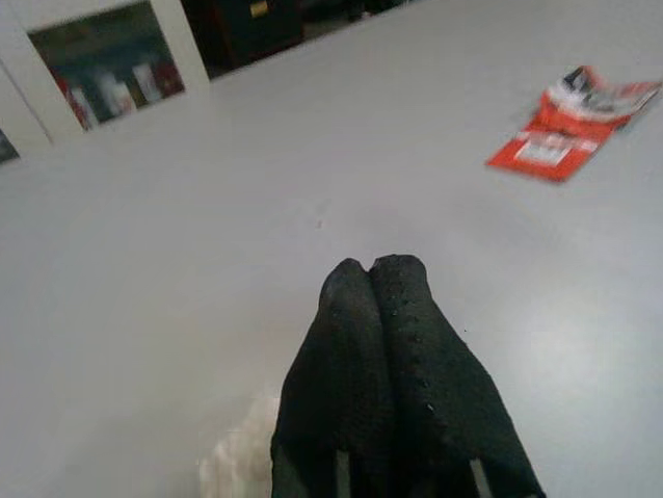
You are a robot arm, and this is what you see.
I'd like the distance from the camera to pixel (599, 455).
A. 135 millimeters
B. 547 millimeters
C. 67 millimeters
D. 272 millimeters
A
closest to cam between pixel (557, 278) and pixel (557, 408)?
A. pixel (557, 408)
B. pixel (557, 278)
A
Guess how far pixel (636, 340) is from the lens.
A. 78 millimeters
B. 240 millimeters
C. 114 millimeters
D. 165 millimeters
D
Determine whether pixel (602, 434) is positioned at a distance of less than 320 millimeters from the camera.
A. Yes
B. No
A
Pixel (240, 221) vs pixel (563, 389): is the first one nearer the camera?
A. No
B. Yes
A
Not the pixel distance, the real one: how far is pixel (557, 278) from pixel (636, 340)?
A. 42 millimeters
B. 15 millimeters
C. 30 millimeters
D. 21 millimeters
A
